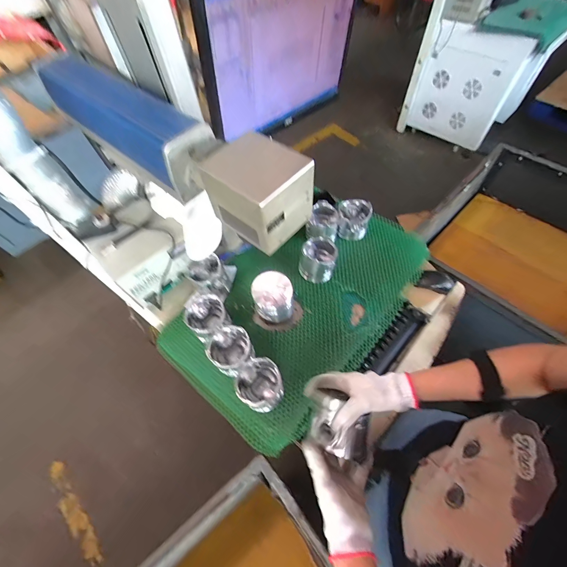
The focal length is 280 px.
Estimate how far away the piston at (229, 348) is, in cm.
62.4
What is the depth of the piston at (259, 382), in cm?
59.1
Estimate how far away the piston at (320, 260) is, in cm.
74.7
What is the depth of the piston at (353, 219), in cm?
82.6
